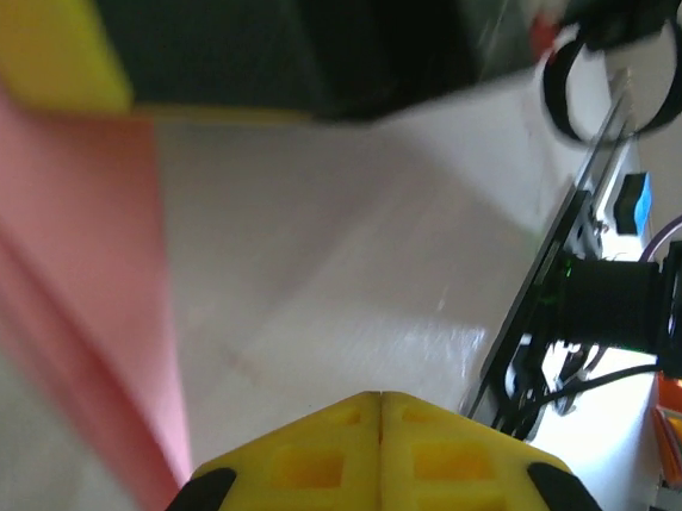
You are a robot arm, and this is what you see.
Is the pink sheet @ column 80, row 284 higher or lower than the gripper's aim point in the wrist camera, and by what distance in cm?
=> 1.5 centimeters up
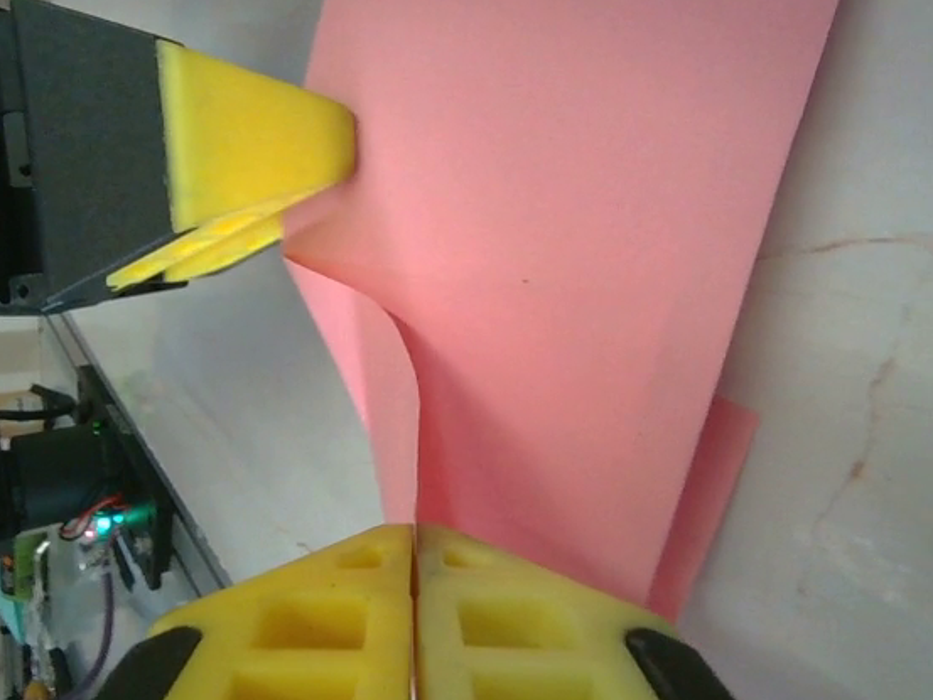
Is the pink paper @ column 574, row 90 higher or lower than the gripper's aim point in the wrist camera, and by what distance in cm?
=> 5.4 centimeters up
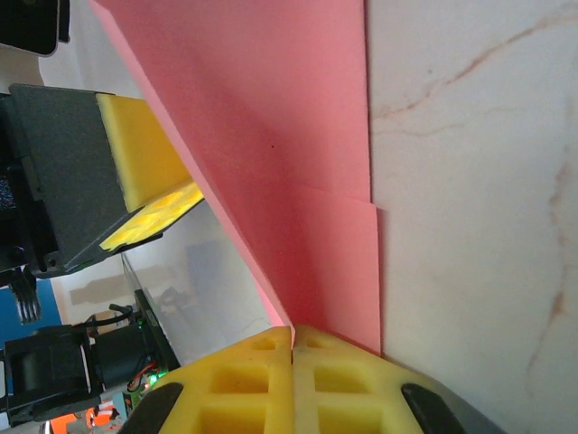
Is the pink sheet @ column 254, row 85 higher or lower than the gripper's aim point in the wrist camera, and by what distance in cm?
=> 6.3 centimeters up
